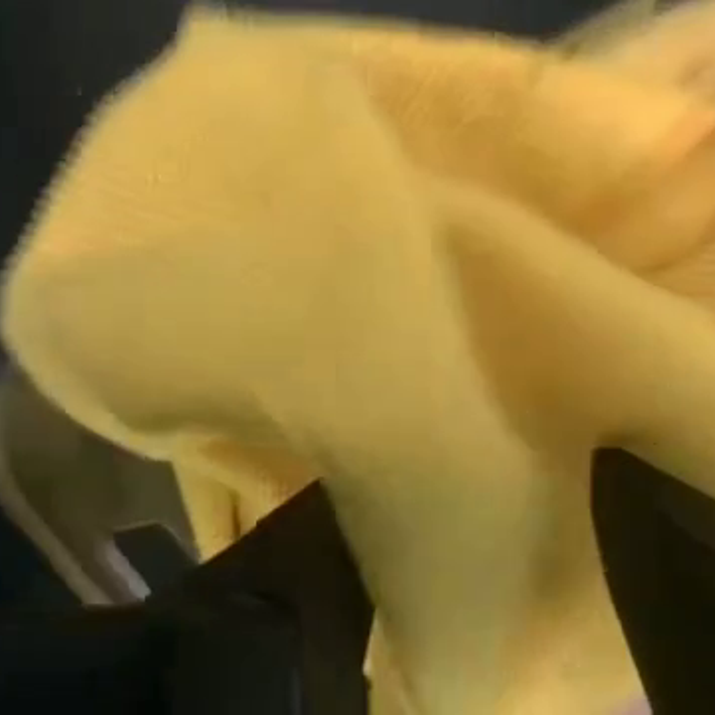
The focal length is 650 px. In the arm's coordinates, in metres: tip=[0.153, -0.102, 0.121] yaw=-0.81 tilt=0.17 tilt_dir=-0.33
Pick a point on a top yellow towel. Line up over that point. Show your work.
Top yellow towel: at (471, 537)
Going straight down, the gripper lands at: (497, 470)
Gap right in the picture ≈ -0.008 m
Gap up in the picture ≈ -0.005 m
Picture right, in the arm's axes = (cos(yaw), sin(yaw)) = (cos(-0.81), sin(-0.81)) = (0.689, -0.724)
Picture up, in the arm's axes = (-sin(yaw), cos(yaw)) = (0.724, 0.689)
Move = gap right · picture right + gap up · picture up = -0.008 · (0.689, -0.724) + (-0.005) · (0.724, 0.689) = (-0.009, 0.002) m
New position = tip + move = (0.153, -0.102) + (-0.009, 0.002) = (0.144, -0.100) m
Length of the move = √((-0.009)² + 0.002²) = 0.009 m
Lined up before moving (within 0.02 m)? 0.009 < 0.02, so yes
